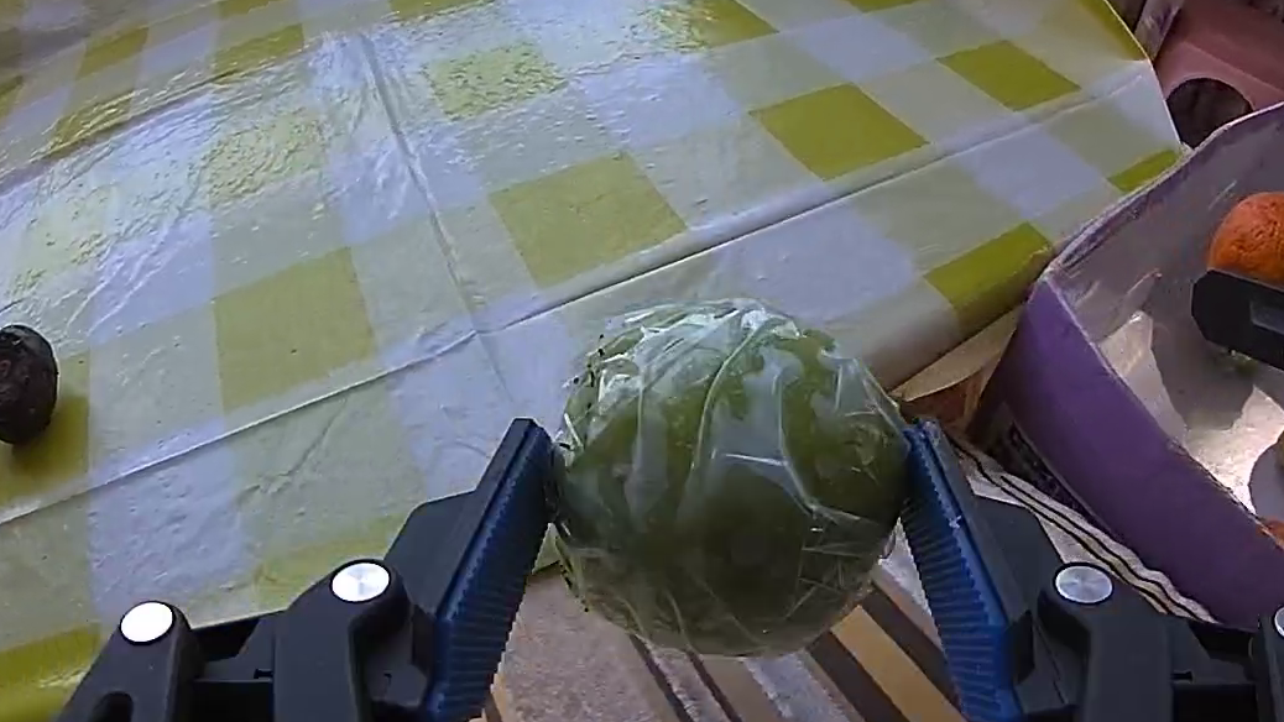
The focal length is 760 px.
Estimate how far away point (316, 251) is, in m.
0.250
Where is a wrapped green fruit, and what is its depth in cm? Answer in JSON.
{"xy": [724, 480], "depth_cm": 9.1}
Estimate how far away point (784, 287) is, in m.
0.248
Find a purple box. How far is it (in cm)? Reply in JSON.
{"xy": [1094, 416], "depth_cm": 22.2}
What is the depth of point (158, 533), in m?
0.164
